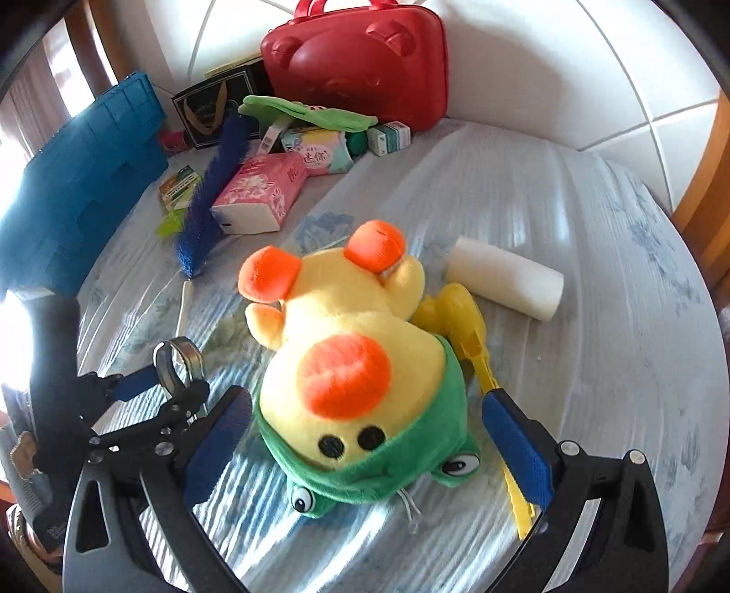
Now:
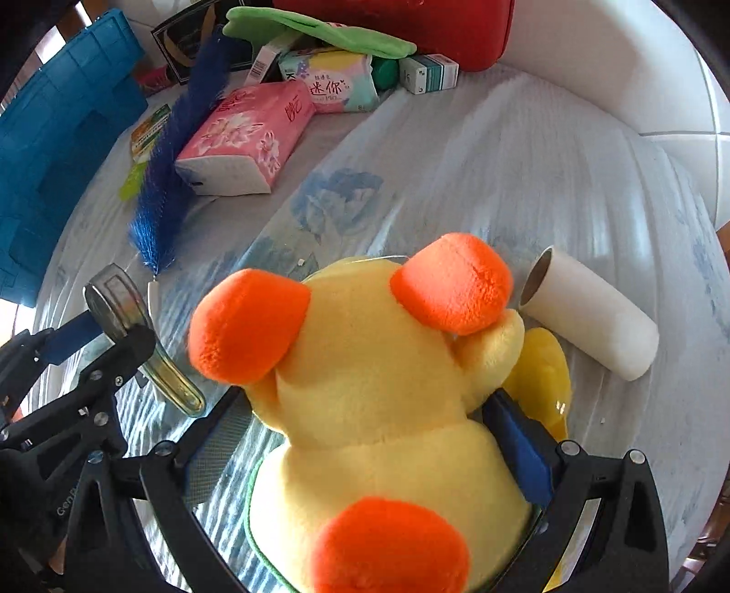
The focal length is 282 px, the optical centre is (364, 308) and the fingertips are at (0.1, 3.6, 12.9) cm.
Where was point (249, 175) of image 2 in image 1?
[265, 217]
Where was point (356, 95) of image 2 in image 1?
[336, 160]
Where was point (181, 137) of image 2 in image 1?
[215, 190]
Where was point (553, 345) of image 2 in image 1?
[462, 291]
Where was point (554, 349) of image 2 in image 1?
[463, 293]
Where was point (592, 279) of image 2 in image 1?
[498, 252]
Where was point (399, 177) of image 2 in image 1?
[365, 214]
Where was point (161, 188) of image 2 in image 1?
[200, 223]
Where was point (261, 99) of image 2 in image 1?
[270, 165]
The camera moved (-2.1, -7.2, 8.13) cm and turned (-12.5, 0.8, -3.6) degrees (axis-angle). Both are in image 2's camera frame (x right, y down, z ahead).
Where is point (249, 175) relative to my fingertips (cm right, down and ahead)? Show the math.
Same point in image 1: (265, 217)
Lens distortion: too large to triangulate
Depth by eye ≈ 18.6 cm
Right of the camera ≈ -8.8 cm
Down from the camera ≈ -10.3 cm
From the fingertips = (right, down, depth) − fingertips = (-8.8, -10.3, 18.6) − (0.1, 3.6, 12.9) = (-8.9, -13.9, 5.7) cm
Between the fingers? no
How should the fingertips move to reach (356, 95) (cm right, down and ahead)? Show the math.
Same point in image 1: (336, 160)
Lens distortion: too large to triangulate
Depth by eye ≈ 21.3 cm
Right of the camera ≈ -0.7 cm
Down from the camera ≈ -20.5 cm
From the fingertips = (right, down, depth) − fingertips = (-0.7, -20.5, 21.3) − (0.1, 3.6, 12.9) = (-0.8, -24.1, 8.4) cm
Between the fingers? no
